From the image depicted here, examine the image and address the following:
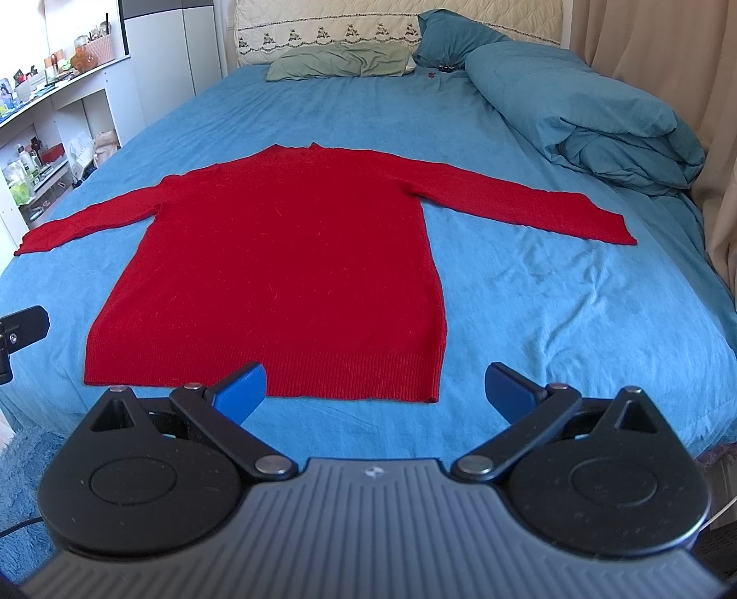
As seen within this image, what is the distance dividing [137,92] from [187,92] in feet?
1.311

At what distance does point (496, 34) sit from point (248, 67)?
1271 mm

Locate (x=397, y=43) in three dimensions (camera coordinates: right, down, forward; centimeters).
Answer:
(10.8, -125.6, 128.1)

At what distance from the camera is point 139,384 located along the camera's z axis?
313mm

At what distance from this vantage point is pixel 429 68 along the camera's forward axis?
1336 millimetres

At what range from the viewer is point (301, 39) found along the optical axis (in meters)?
1.298

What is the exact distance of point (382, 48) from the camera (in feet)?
4.256

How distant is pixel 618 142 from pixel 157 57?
1629mm

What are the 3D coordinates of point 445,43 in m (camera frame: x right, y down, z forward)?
(0.330, -1.241, 1.241)

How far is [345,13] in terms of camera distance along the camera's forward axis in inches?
47.18

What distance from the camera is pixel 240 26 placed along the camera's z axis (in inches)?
49.49

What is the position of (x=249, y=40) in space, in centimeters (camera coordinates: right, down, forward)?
(-65.4, -139.3, 130.4)

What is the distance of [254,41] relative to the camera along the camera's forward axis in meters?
1.306

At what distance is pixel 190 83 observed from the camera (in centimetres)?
122.6

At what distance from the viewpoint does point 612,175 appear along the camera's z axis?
0.599m
